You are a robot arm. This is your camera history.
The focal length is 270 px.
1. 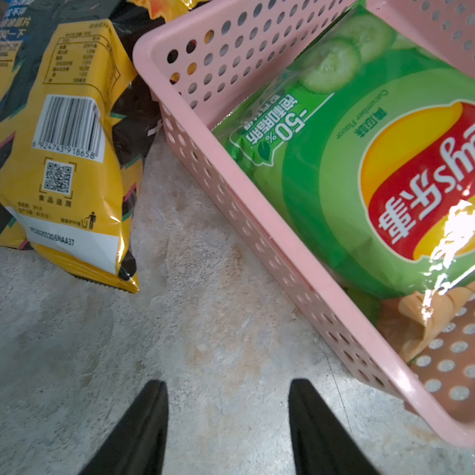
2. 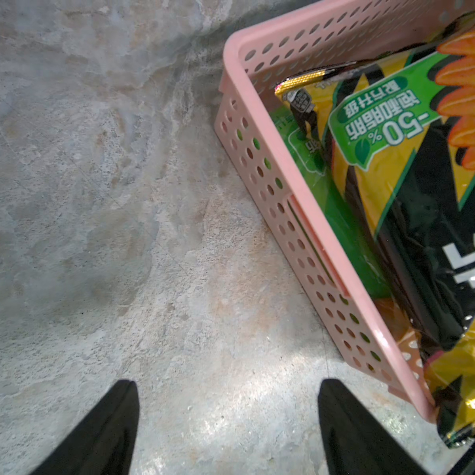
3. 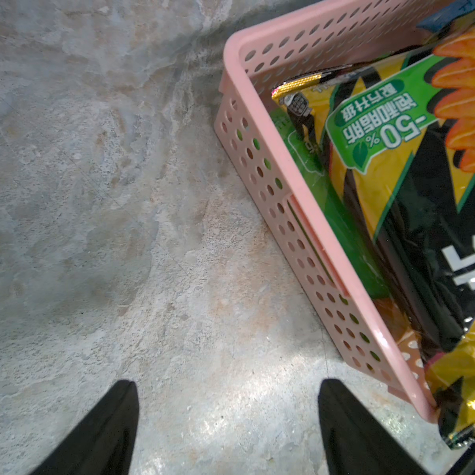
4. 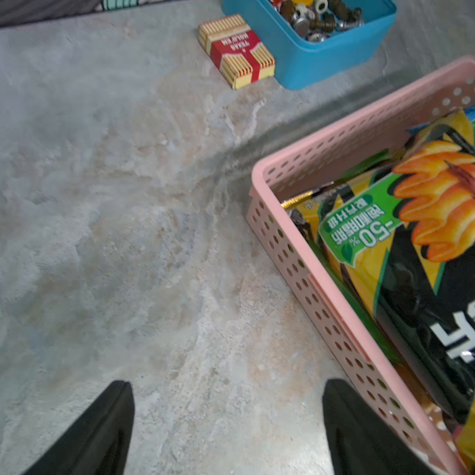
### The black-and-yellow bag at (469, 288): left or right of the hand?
right

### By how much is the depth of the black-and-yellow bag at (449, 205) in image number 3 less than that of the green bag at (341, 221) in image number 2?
0.04m

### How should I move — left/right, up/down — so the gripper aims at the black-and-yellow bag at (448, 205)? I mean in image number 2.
right: 0.11m; up: 0.04m

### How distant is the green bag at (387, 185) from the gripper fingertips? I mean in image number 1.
0.13m

